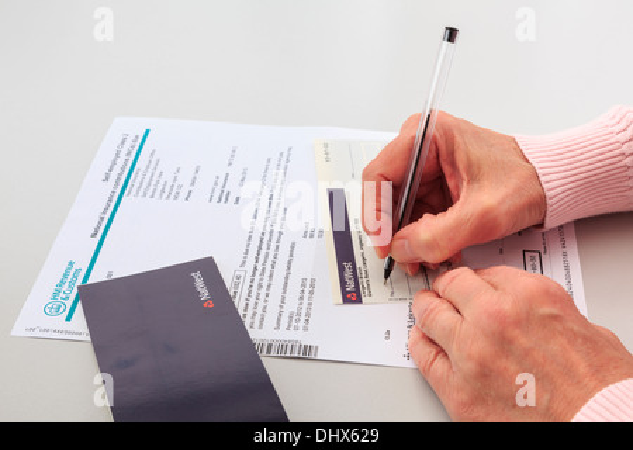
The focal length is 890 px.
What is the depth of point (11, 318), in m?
0.483
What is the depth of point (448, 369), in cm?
44.5
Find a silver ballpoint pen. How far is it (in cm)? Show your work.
Pixel: (424, 139)
Endpoints: (384, 283), (452, 27)
Size in pixels = √((452 - 384)² + (283 - 27)²) = 265 px
Actual size ≈ 14.0 cm
Distance from the camera = focal length · actual size / size in pixels = 890 · 14.0 / 265 = 47.0 cm
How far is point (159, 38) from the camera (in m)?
0.689
